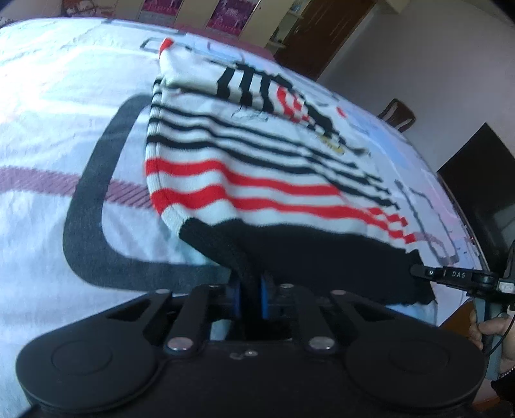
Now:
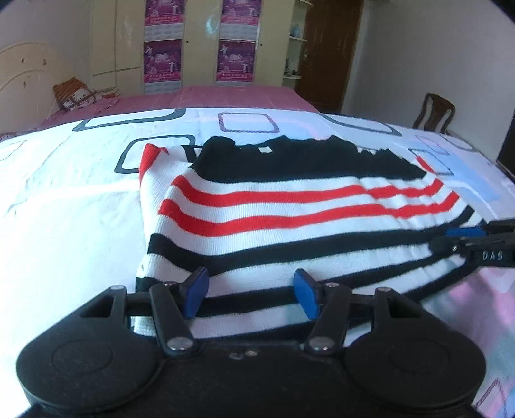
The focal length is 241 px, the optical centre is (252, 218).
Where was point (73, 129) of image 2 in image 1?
[102, 22]
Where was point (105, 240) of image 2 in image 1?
[136, 68]
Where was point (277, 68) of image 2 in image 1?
[266, 32]
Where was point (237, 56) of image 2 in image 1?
[234, 10]
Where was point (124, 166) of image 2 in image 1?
[146, 47]
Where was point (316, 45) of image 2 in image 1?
[310, 25]
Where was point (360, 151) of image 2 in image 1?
[295, 88]
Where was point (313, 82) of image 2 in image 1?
[294, 55]
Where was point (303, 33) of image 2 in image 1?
[302, 11]
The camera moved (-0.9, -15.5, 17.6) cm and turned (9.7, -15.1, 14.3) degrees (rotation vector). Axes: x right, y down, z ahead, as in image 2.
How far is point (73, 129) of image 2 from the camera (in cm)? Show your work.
Match in image 1: (102, 22)
Lens distortion: too large to triangulate
Depth ≈ 36.8 cm
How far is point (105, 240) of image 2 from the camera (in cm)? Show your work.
Match in image 1: (136, 68)
Lens distortion: too large to triangulate
Depth ≈ 18.1 cm
